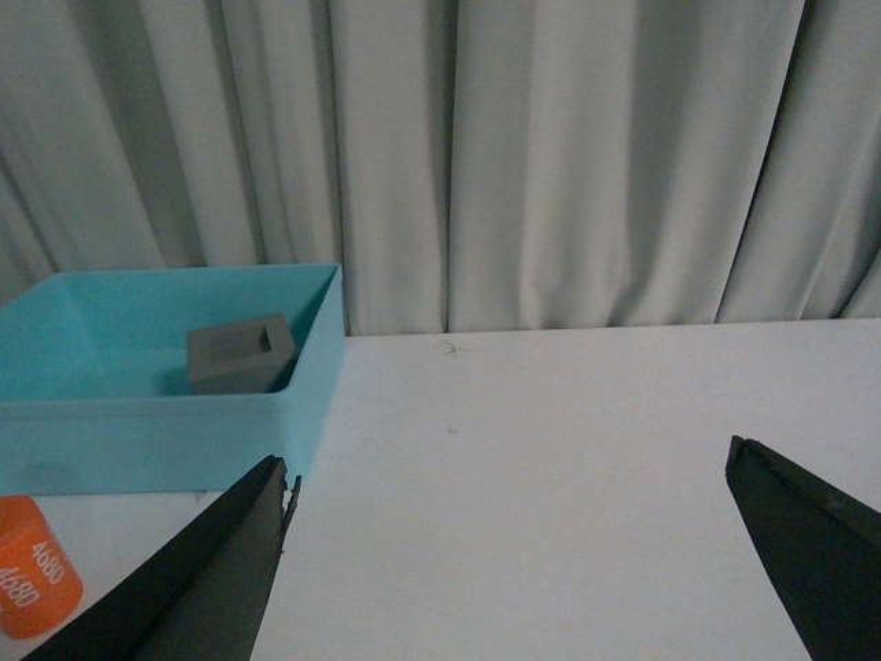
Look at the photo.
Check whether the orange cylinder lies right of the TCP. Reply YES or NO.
NO
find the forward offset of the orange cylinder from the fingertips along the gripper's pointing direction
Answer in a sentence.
For the fingertips to be even with the orange cylinder, the arm must advance 13.7 cm.
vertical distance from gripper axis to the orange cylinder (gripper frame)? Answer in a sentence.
In the gripper's frame, the orange cylinder sits relative to its pointing line, up or down, at 23.1 cm down.
